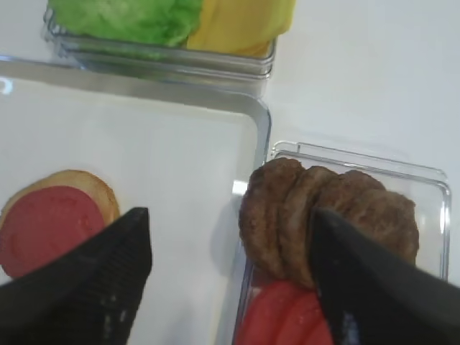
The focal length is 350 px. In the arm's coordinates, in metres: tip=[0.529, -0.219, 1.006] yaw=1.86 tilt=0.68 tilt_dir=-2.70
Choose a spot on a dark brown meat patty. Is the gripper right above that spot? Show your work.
Dark brown meat patty: pixel (338, 195)
Going straight down, the gripper lands at: (249, 249)
Gap right in the image: about 0.060 m
Gap up in the image: about 0.036 m
Image right, in the arm's axes = (cos(yaw), sin(yaw)) = (cos(1.86), sin(1.86)) = (-0.285, 0.958)
Image up, in the arm's axes = (-sin(yaw), cos(yaw)) = (-0.958, -0.285)
Move = gap right * image right + gap up * image up = 0.060 * (-0.285, 0.958) + 0.036 * (-0.958, -0.285) = (-0.052, 0.047) m
Target = tip + move = (0.529, -0.219) + (-0.052, 0.047) = (0.477, -0.172) m
Distance to move = sqrt((-0.052)^2 + 0.047^2) = 0.070 m
Lined up (within 0.02 m)? 0.070 >= 0.02, so no
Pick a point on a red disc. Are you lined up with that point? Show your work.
Red disc: pixel (52, 219)
Going straight down, the gripper lands at: (249, 249)
Gap right in the image: about -0.158 m
Gap up in the image: about 0.024 m
Image right, in the arm's axes = (cos(yaw), sin(yaw)) = (cos(1.86), sin(1.86)) = (-0.285, 0.958)
Image up, in the arm's axes = (-sin(yaw), cos(yaw)) = (-0.958, -0.285)
Move = gap right * image right + gap up * image up = -0.158 * (-0.285, 0.958) + 0.024 * (-0.958, -0.285) = (0.022, -0.158) m
Target = tip + move = (0.529, -0.219) + (0.022, -0.158) = (0.551, -0.377) m
Distance to move = sqrt(0.022^2 + (-0.158)^2) = 0.160 m
Lined up (within 0.02 m)? 0.160 >= 0.02, so no
